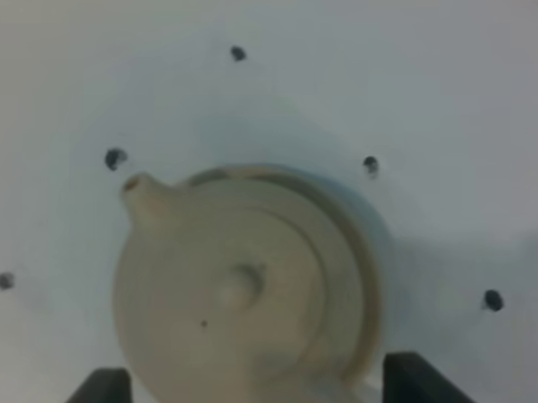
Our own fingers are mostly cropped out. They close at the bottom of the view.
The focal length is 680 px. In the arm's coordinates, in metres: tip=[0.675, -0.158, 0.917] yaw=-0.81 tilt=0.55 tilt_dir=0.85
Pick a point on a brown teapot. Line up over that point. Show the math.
Brown teapot: pixel (237, 299)
Where the gripper would land: (242, 361)
Gap right in the image ≈ -0.001 m
Gap up in the image ≈ 0.019 m
Image right, in the arm's axes = (cos(yaw), sin(yaw)) = (cos(-0.81), sin(-0.81)) = (0.689, -0.724)
Image up, in the arm's axes = (-sin(yaw), cos(yaw)) = (0.724, 0.689)
Move = gap right × image right + gap up × image up = -0.001 × (0.689, -0.724) + 0.019 × (0.724, 0.689) = (0.013, 0.014) m
New position = tip + move = (0.675, -0.158) + (0.013, 0.014) = (0.688, -0.144) m
Distance to move = √(0.013² + 0.014²) = 0.019 m
Lined up before the move (within 0.02 m)? 0.019 < 0.02, so yes
